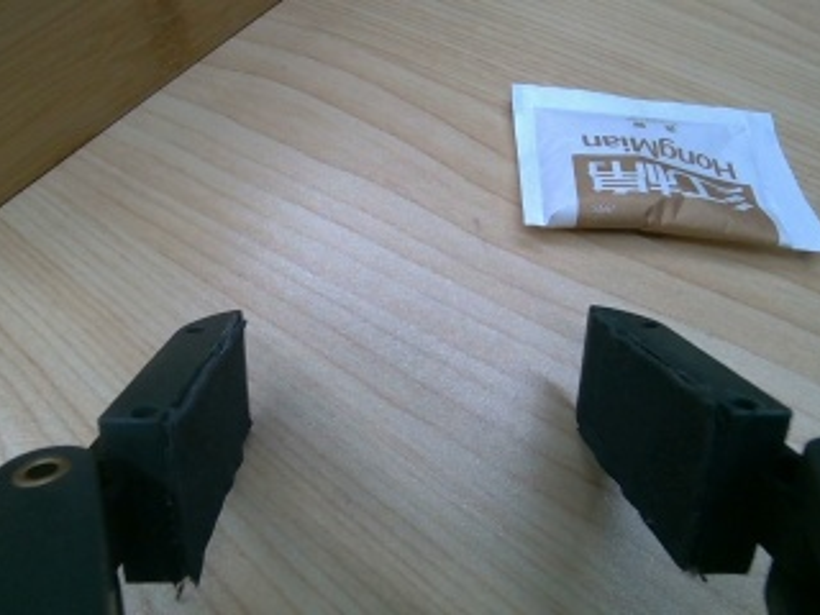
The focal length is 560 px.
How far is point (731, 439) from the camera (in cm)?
6.2
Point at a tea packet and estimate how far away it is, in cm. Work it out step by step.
Location: (667, 167)
Endpoints: (517, 154), (795, 180)
Apparent span = √((795 - 517)² + (180 - 154)²) = 279 px
True span ≈ 6.8 cm
Depth = focal length · true span / apparent span = 560 · 6.8 / 279 = 13.6 cm
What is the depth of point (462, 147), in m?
0.143
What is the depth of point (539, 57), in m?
0.161
